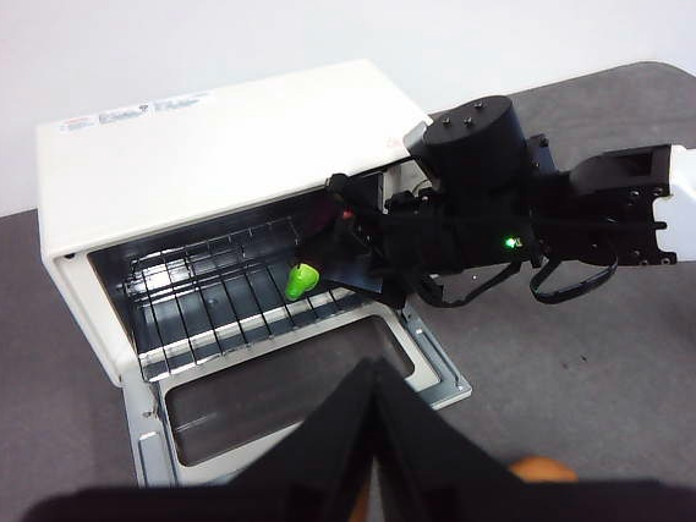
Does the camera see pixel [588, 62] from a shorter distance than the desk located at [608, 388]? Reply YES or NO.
NO.
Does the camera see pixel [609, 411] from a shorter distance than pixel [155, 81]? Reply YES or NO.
YES.
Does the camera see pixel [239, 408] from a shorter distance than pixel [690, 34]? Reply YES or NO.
YES.
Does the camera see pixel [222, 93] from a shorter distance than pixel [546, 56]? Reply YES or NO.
YES.
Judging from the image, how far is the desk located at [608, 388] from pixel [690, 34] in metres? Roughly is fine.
0.90 meters
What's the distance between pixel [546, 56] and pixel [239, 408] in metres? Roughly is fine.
About 0.81 meters, straight-line.
